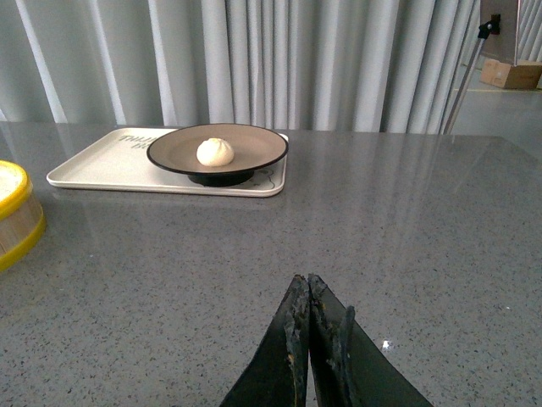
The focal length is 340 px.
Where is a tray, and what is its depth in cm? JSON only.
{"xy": [113, 164], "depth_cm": 58.9}
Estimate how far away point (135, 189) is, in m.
0.500
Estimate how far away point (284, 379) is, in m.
0.062
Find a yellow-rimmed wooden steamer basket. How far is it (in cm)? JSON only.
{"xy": [21, 211], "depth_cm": 37.0}
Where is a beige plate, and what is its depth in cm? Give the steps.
Position in the image: (258, 147)
Opposite edges: (147, 149), (287, 149)
Span in the image = 287 − 147 = 140 px
Physical span ≈ 21.7 cm
Distance = focal length × physical span / span in the image = 340 × 21.7 / 140 = 52.7 cm
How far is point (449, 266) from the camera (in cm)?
36.5
